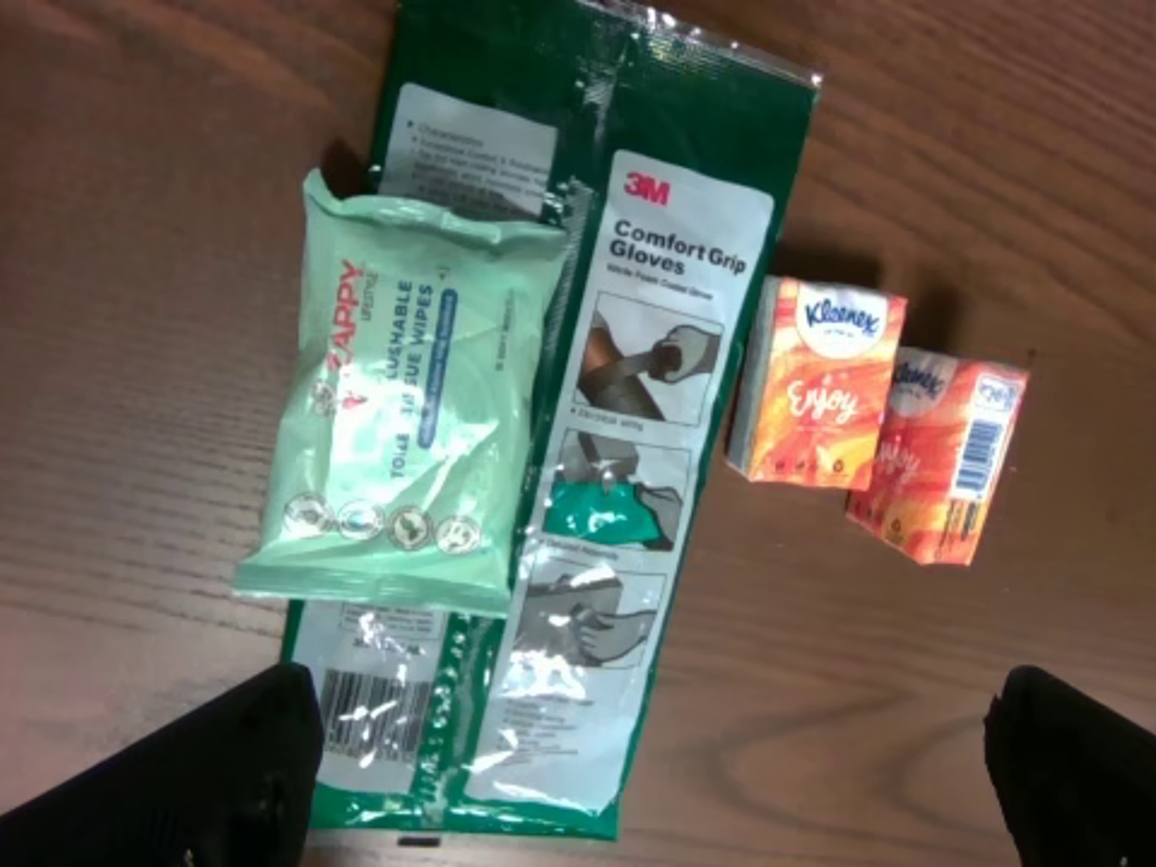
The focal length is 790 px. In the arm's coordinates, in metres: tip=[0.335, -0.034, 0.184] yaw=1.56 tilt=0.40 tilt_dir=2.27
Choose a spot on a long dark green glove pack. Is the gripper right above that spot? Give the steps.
Long dark green glove pack: at (581, 119)
Going straight down, the gripper lands at: (493, 444)
Offset right in the image ≈ 0.032 m
Offset up in the image ≈ 0.101 m
Image right, in the arm's axes = (cos(yaw), sin(yaw)) = (cos(1.56), sin(1.56)) = (0.011, 1.000)
Image up, in the arm's axes = (-sin(yaw), cos(yaw)) = (-1.000, 0.011)
Move = offset right · image right + offset up · image up = 0.032 · (0.011, 1.000) + 0.101 · (-1.000, 0.011) = (-0.101, 0.033) m
Target = tip + move = (0.335, -0.034) + (-0.101, 0.033) = (0.234, -0.001) m
Distance to move = √((-0.101)² + 0.033²) = 0.106 m
Lined up (within 0.02 m)? 0.106 ≥ 0.02, so no
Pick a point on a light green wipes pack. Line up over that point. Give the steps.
Light green wipes pack: at (427, 290)
Going straight down, the gripper lands at: (493, 444)
Offset right in the image ≈ -0.018 m
Offset up in the image ≈ 0.047 m
Image right, in the arm's axes = (cos(yaw), sin(yaw)) = (cos(1.56), sin(1.56)) = (0.011, 1.000)
Image up, in the arm's axes = (-sin(yaw), cos(yaw)) = (-1.000, 0.011)
Move = offset right · image right + offset up · image up = -0.018 · (0.011, 1.000) + 0.047 · (-1.000, 0.011) = (-0.047, -0.017) m
Target = tip + move = (0.335, -0.034) + (-0.047, -0.017) = (0.288, -0.051) m
Distance to move = √((-0.047)² + (-0.017)²) = 0.050 m
Lined up to begin with (within 0.02 m)? 0.050 ≥ 0.02, so no
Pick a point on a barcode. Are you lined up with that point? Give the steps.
Barcode: at (372, 706)
Going straight down, the gripper lands at: (493, 444)
Offset right in the image ≈ -0.042 m
Offset up in the image ≈ -0.096 m
Image right, in the arm's axes = (cos(yaw), sin(yaw)) = (cos(1.56), sin(1.56)) = (0.011, 1.000)
Image up, in the arm's axes = (-sin(yaw), cos(yaw)) = (-1.000, 0.011)
Move = offset right · image right + offset up · image up = -0.042 · (0.011, 1.000) + (-0.096) · (-1.000, 0.011) = (0.096, -0.043) m
Target = tip + move = (0.335, -0.034) + (0.096, -0.043) = (0.431, -0.077) m
Distance to move = √(0.096² + (-0.043)²) = 0.105 m
Lined up (within 0.02 m)? 0.105 ≥ 0.02, so no
